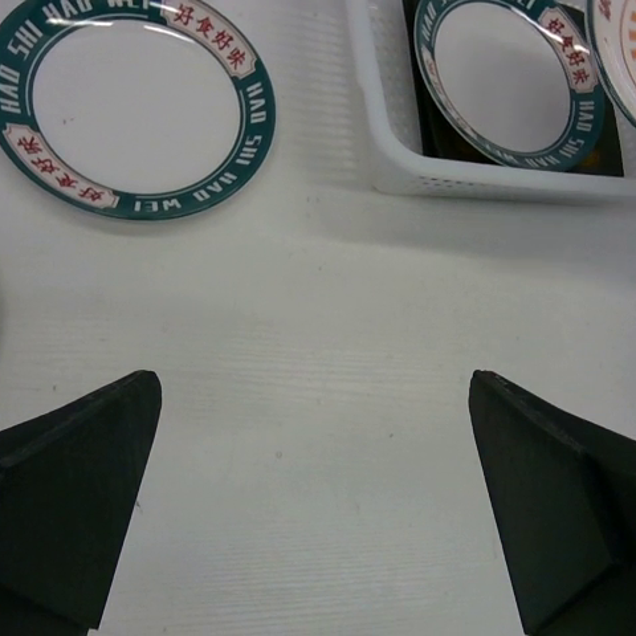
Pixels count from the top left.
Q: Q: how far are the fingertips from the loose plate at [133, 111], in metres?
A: About 0.32 meters.
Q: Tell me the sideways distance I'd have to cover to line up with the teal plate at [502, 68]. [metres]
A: 0.16 meters right.
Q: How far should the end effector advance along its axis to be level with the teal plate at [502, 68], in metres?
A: About 0.40 meters.
